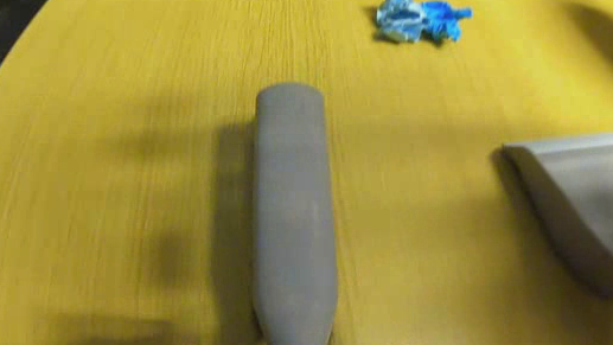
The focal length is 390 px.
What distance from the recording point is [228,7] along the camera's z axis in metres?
0.30

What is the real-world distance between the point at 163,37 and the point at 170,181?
16.0 centimetres

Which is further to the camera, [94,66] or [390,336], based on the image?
[94,66]

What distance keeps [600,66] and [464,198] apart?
0.26 metres

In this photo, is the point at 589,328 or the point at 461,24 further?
the point at 461,24

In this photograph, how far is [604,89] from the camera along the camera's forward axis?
0.26 m

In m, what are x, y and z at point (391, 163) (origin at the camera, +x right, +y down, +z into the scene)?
(0.050, -0.007, 0.218)

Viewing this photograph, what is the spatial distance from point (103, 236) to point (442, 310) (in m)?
0.19

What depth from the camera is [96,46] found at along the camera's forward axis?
0.927 ft

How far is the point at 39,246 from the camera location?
18.7 cm

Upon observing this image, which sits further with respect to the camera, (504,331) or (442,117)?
(442,117)

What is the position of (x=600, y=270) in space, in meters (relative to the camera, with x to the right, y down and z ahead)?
(0.166, 0.060, 0.159)

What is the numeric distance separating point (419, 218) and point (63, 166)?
0.749 feet

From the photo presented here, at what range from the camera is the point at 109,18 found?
1.009 ft

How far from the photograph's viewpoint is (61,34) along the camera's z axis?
300mm

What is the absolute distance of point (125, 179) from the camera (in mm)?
211

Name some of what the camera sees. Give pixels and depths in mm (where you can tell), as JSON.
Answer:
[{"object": "wooden desktop", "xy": [94, 158], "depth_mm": 220}, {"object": "grey small broom", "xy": [292, 253]}]

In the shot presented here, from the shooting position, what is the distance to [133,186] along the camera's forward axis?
209 millimetres
